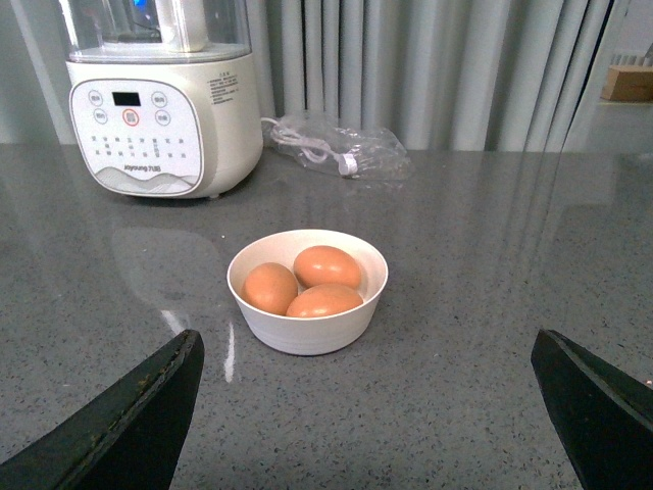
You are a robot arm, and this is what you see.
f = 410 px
In the pointing direction, the distance still to close between the jaws and the egg at (322, 300) is 14.5 cm.
Counting only the direction the gripper points, the bowl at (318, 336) is ahead of the jaw tips by 12.9 cm.
The off-center distance of the egg at (322, 300) from the gripper centerline is 1.1 cm to the left.
With respect to the gripper tips, the lateral displacement of the bowl is 1.4 cm to the left.
